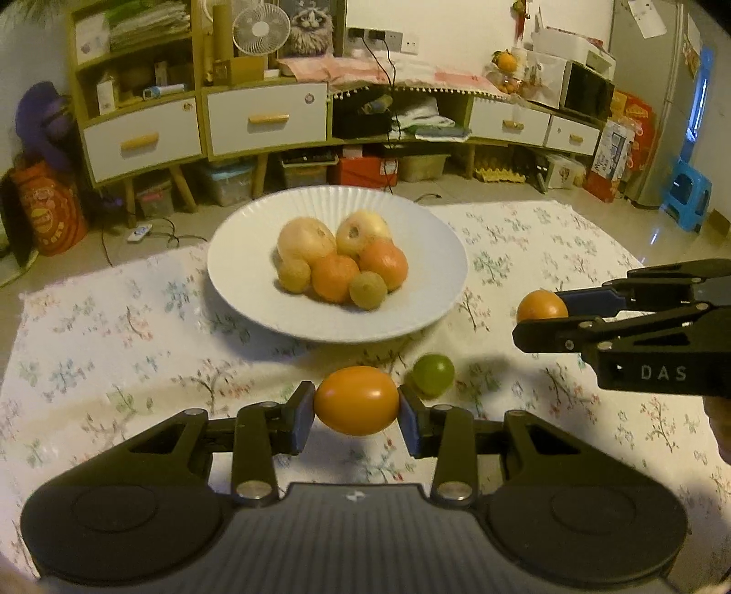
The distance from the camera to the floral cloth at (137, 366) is 20 centimetres.
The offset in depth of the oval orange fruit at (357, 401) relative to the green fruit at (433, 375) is -7 centimetres.
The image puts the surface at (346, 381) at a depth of 15 centimetres.
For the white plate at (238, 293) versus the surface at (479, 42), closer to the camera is the white plate at (238, 293).
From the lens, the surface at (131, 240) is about 88 centimetres away.
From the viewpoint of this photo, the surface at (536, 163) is 132 centimetres away.
